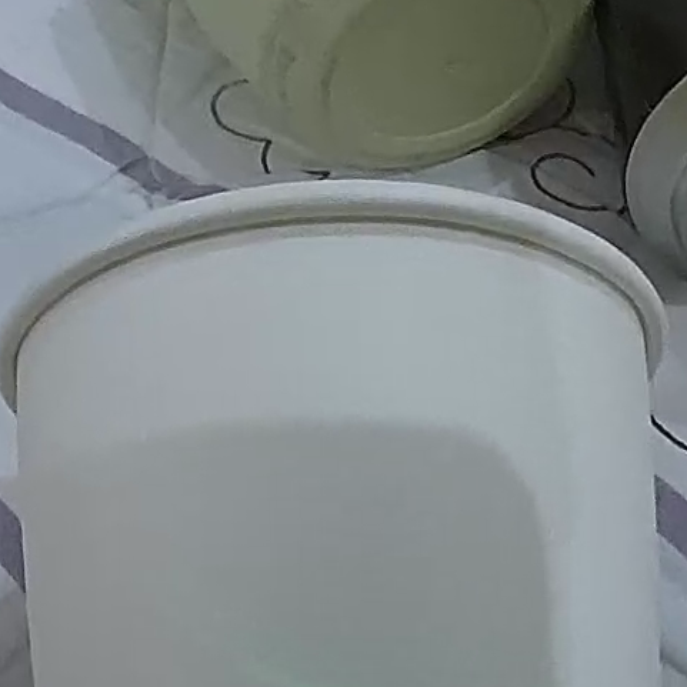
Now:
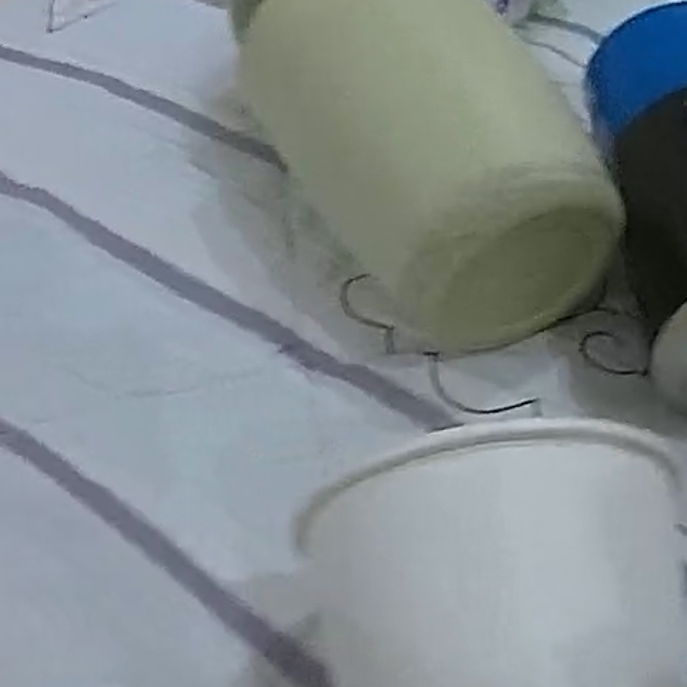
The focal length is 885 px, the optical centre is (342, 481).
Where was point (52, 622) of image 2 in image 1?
out of view
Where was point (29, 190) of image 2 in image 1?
out of view
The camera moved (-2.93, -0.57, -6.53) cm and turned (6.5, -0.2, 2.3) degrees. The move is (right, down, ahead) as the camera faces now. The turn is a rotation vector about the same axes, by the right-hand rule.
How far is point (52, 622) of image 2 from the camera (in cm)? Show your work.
In image 1: out of view, so can't triangulate
Depth by eye ≈ 19.8 cm
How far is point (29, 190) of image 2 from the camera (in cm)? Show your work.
In image 1: out of view, so can't triangulate
Depth by eye ≈ 28.4 cm
